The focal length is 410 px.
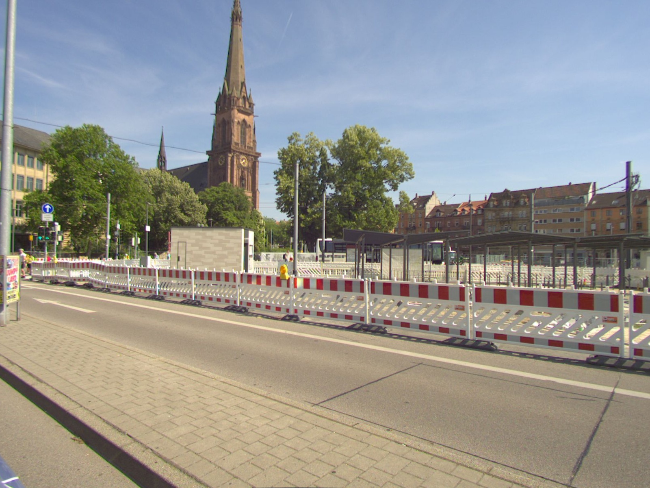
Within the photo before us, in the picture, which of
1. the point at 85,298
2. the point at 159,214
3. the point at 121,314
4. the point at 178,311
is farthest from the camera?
the point at 159,214

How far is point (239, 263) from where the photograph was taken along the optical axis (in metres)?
19.8

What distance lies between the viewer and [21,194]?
67363mm

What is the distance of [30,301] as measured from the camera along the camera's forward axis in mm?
12230

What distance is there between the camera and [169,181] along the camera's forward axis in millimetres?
69268

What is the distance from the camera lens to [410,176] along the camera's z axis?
58.4 meters

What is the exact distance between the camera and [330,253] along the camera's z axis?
3896 cm

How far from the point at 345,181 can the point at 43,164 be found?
4564 cm

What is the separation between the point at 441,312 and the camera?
1333cm

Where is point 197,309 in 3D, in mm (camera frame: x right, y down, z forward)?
(-3677, 1826, 11455)

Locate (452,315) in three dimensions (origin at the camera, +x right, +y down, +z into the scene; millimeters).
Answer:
(3354, 1832, 10961)

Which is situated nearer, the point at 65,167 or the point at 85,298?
the point at 85,298

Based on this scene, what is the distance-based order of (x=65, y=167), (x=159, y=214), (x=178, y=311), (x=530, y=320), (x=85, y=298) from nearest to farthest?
(x=178, y=311)
(x=530, y=320)
(x=85, y=298)
(x=65, y=167)
(x=159, y=214)

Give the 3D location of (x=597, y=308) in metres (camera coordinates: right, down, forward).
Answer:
(4.09, 0.94, 6.39)

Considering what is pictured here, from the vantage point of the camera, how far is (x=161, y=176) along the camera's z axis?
6991cm

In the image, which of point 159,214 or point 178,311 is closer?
point 178,311

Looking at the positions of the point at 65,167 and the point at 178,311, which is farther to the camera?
the point at 65,167

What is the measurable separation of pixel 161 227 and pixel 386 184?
37742 millimetres

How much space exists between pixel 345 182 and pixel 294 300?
1761 inches

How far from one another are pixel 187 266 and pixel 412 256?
42.4 feet

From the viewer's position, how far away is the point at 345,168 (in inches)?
2405

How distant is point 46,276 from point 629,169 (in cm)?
3309

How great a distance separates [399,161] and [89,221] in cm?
4819
